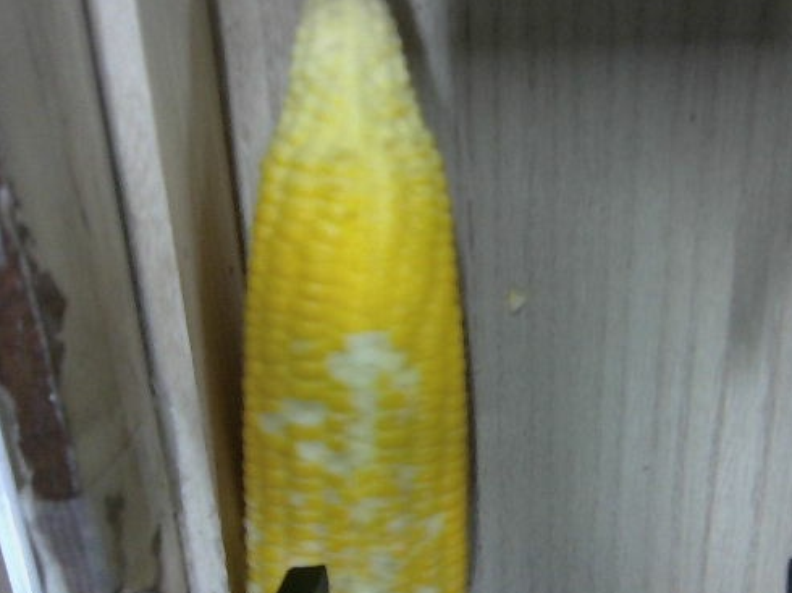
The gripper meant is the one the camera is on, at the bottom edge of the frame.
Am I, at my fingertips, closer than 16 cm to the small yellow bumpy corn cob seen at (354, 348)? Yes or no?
Yes
